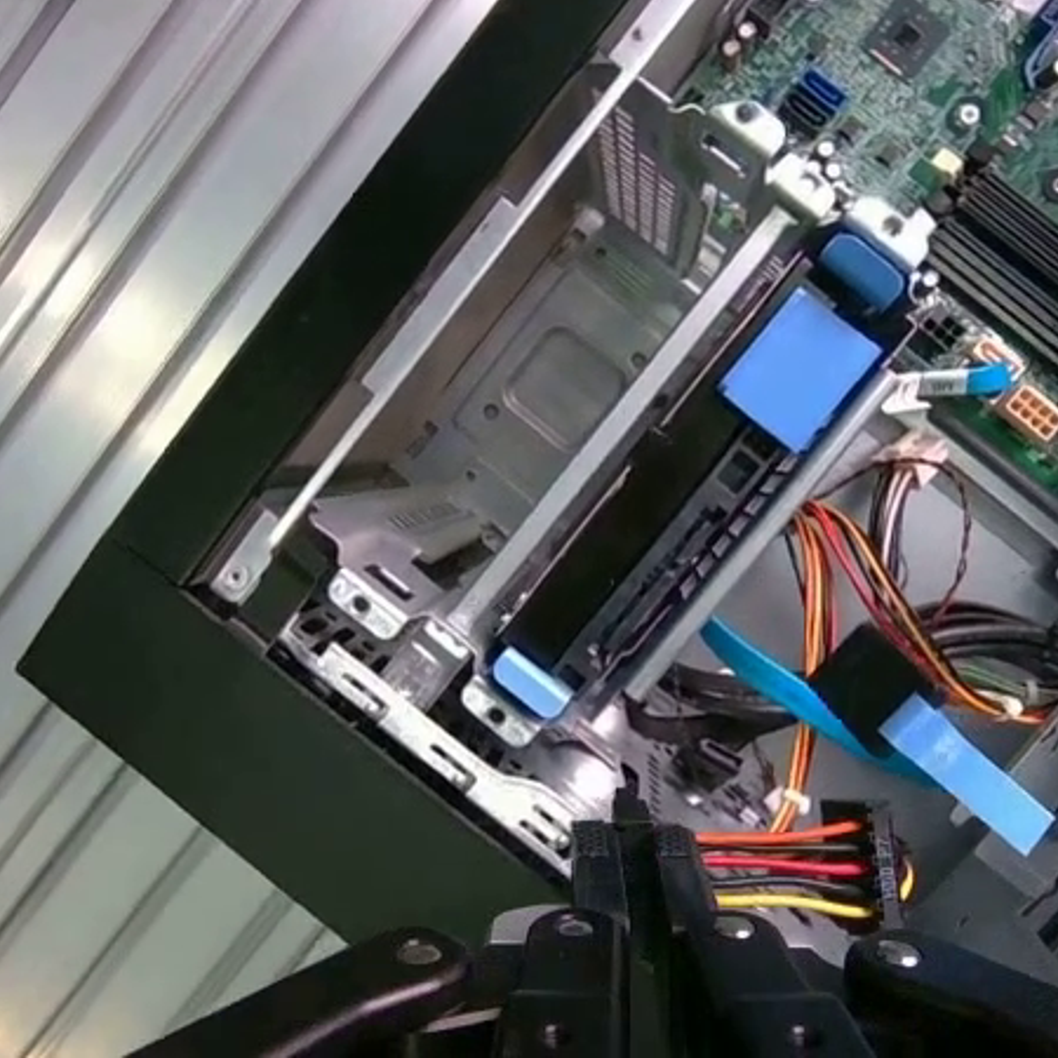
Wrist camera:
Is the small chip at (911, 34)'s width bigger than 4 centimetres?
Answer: No
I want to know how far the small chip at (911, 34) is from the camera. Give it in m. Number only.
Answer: 0.307
